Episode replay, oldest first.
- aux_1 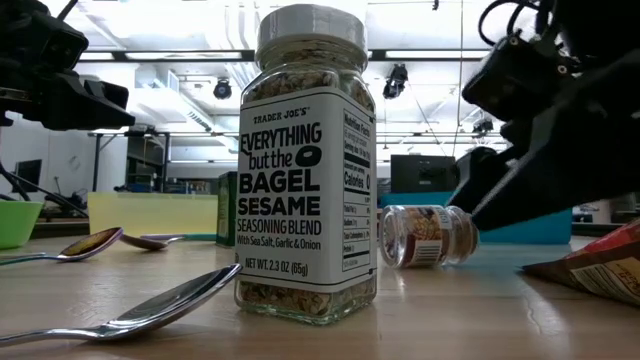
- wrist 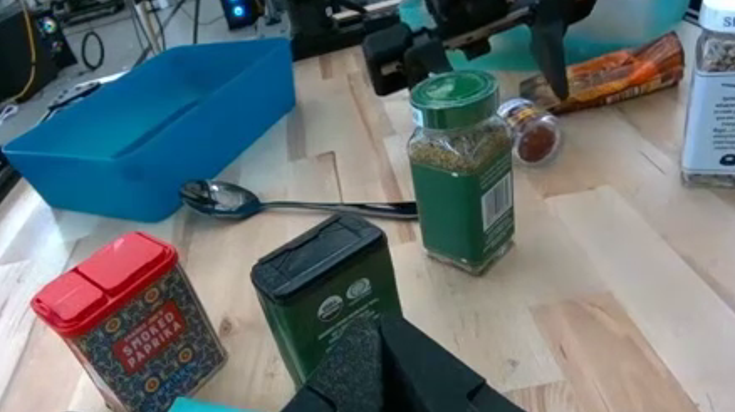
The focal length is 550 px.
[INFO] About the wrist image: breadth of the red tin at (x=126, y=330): 6.3 cm
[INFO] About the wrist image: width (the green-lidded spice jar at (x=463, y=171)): 5.4 cm
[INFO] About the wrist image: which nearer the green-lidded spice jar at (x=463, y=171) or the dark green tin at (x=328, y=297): The dark green tin
